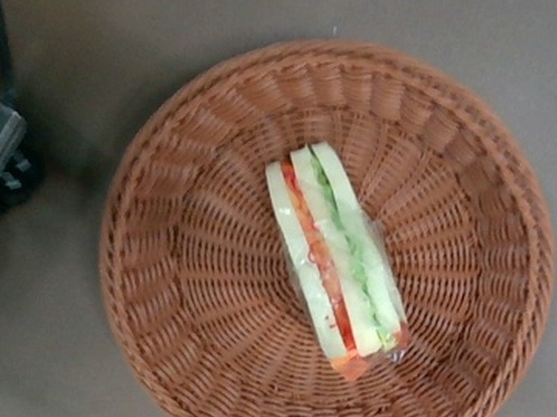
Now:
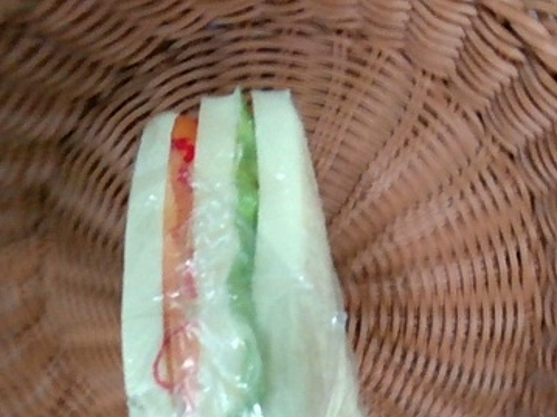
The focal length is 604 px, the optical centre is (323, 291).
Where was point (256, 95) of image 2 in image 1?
[315, 148]
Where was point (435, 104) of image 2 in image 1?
[394, 137]
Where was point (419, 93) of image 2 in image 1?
[384, 132]
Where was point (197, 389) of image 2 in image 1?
[325, 272]
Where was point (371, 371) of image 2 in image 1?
hidden
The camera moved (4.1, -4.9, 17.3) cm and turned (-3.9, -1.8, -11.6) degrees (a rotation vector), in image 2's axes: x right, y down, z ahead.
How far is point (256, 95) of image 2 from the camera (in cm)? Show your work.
Match in image 1: (315, 148)
Lens distortion: small
Corrected for the turn = (315, 148) rotated by (3.9, 1.8, 11.6) degrees = (368, 107)
Shift in x = 368 − 256 = 112 px
Pixels from centre = 368 − 323 = 45 px
Depth = (focal length × move right − pixels from centre × move ahead) / shift = (604 × 4.1 − 45 × 17.3) / 112 = (2476.4 − 778.5) / 112 = 1697.9 / 112 = 15.2 cm
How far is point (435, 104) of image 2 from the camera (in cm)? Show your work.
Match in image 1: (394, 137)
Lens distortion: small
Corrected for the turn = (394, 137) rotated by (3.9, 1.8, 11.6) degrees = (449, 112)
Shift in x = 449 − 435 = 14 px
Pixels from centre = 449 − 323 = 126 px
Depth = (focal length × move right − pixels from centre × move ahead) / shift = (604 × 4.1 − 126 × 17.3) / 14 = (2476.4 − 2179.8) / 14 = 296.6 / 14 = 21.2 cm
